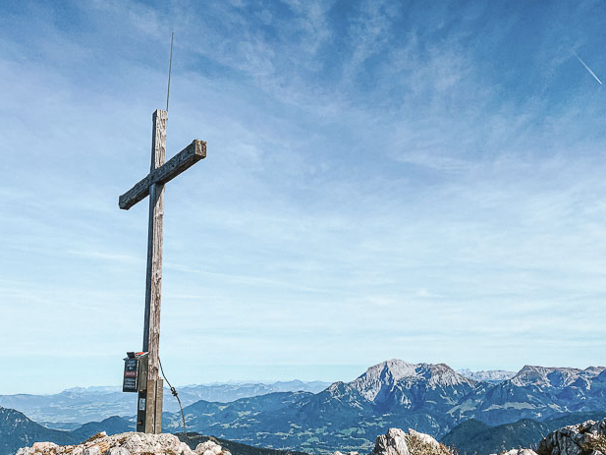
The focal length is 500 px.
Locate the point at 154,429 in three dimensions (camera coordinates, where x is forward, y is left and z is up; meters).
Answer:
(15.13, 4.62, -6.30)

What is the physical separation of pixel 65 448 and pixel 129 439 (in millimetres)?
1716

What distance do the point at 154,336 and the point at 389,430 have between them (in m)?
8.00

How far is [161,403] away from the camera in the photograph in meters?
15.7

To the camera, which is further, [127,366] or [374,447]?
[127,366]

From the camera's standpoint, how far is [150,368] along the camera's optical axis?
15.4 m

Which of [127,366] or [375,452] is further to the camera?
[127,366]

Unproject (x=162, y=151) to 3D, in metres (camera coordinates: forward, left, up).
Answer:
(17.48, 4.98, 2.67)

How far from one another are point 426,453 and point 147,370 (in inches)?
344

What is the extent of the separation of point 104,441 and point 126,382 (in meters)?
3.11

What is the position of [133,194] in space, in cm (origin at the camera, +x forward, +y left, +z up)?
(1846, 639, 125)

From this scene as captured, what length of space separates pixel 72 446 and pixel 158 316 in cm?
453

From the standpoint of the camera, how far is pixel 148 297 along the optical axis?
15938 millimetres

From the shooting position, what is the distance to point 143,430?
48.8 feet

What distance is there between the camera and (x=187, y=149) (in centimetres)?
1534

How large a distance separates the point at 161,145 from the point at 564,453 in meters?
14.7

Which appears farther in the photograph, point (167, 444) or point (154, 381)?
point (154, 381)

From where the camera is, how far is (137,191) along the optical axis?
18179mm

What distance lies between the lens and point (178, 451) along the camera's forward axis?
473 inches

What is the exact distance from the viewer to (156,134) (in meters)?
17.7

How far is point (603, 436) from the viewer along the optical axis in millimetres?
10575
